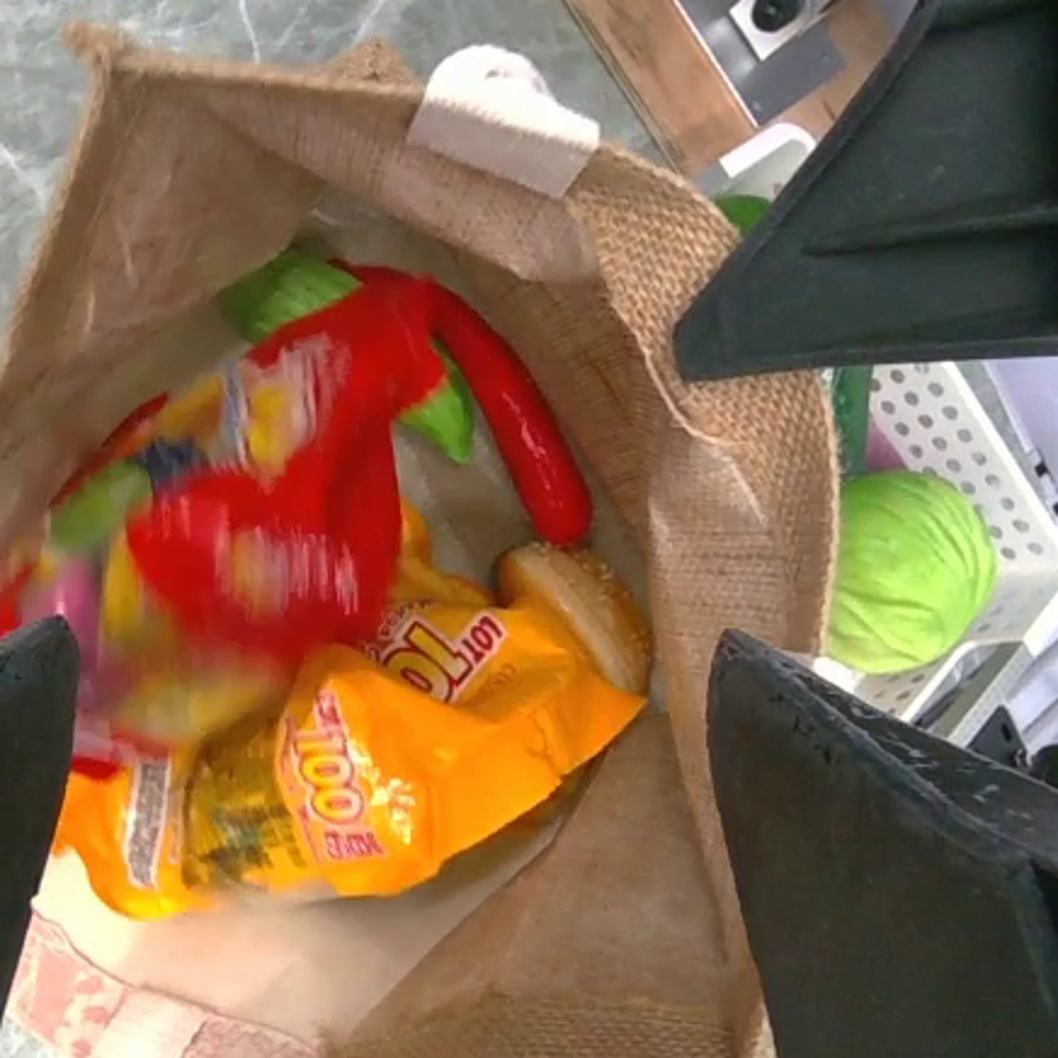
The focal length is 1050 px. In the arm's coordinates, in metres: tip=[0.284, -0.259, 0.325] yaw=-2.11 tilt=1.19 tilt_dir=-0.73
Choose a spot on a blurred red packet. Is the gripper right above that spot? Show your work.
Blurred red packet: pixel (263, 518)
Where the gripper would land: (145, 723)
Gap right in the image ~ 0.027 m
Gap up in the image ~ 0.062 m
Image right, in the arm's axes = (cos(yaw), sin(yaw)) = (cos(-2.11), sin(-2.11)) = (-0.513, -0.858)
Image up, in the arm's axes = (-sin(yaw), cos(yaw)) = (0.858, -0.513)
Move = gap right * image right + gap up * image up = 0.027 * (-0.513, -0.858) + 0.062 * (0.858, -0.513) = (0.039, -0.055) m
Target = tip + move = (0.284, -0.259) + (0.039, -0.055) = (0.323, -0.314) m
Length of the move = sqrt(0.039**2 + (-0.055)**2) = 0.067 m
Lined up (within 0.02 m)? 0.067 >= 0.02, so no
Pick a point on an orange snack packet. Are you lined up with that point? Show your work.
Orange snack packet: pixel (430, 770)
Where the gripper would land: (145, 723)
Gap right in the image ~ 0.079 m
Gap up in the image ~ -0.013 m
Image right, in the arm's axes = (cos(yaw), sin(yaw)) = (cos(-2.11), sin(-2.11)) = (-0.513, -0.858)
Image up, in the arm's axes = (-sin(yaw), cos(yaw)) = (0.858, -0.513)
Move = gap right * image right + gap up * image up = 0.079 * (-0.513, -0.858) + (-0.013) * (0.858, -0.513) = (-0.052, -0.061) m
Target = tip + move = (0.284, -0.259) + (-0.052, -0.061) = (0.232, -0.320) m
Length of the move = sqrt((-0.052)**2 + (-0.061)**2) = 0.080 m
Lined up (within 0.02 m)? 0.080 >= 0.02, so no
